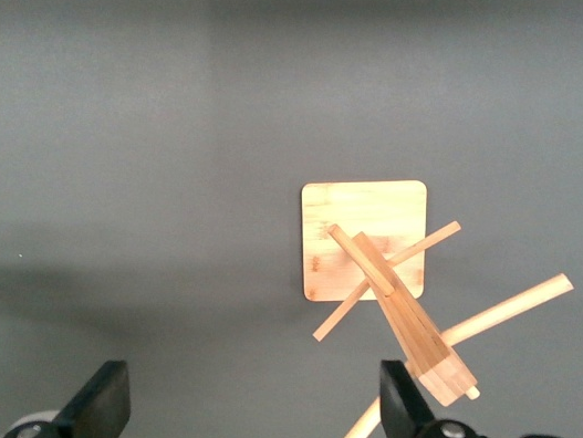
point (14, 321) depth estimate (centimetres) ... 60.0
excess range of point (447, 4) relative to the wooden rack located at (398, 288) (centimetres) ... 17.1
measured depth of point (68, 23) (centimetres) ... 52.9
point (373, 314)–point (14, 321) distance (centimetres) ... 51.6
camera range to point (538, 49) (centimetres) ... 54.0
